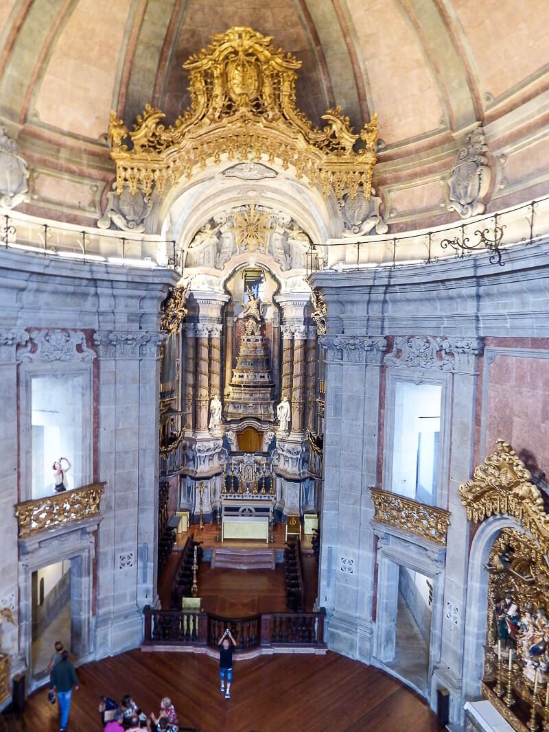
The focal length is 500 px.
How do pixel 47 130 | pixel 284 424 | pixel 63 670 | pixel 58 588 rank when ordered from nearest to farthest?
pixel 63 670 < pixel 47 130 < pixel 58 588 < pixel 284 424

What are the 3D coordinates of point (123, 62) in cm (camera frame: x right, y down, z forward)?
(-342, -690, 1131)

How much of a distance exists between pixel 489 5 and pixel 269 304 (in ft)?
46.9

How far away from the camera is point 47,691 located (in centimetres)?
1061

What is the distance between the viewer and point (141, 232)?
12266 mm

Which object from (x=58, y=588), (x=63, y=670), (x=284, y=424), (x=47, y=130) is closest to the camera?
(x=63, y=670)

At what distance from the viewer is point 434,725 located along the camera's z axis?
9.90 m

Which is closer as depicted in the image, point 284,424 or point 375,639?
point 375,639

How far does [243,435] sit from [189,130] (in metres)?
13.2

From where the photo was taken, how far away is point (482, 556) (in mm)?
9453

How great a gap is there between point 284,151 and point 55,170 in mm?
5288

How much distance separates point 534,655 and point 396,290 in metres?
7.20

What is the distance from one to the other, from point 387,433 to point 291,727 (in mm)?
6287

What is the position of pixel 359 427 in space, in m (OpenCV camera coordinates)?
(2.05, 1.49, 12.05)

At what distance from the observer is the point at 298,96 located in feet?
40.3

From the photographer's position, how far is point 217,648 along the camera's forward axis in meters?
12.1

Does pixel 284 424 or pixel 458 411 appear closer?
pixel 458 411

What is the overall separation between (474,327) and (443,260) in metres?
1.46

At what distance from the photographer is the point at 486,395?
957 cm

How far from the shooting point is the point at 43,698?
10.3 meters

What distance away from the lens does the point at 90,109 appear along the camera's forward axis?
1138cm

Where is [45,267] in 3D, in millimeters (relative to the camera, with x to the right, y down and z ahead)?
(-4465, -1915, 9727)
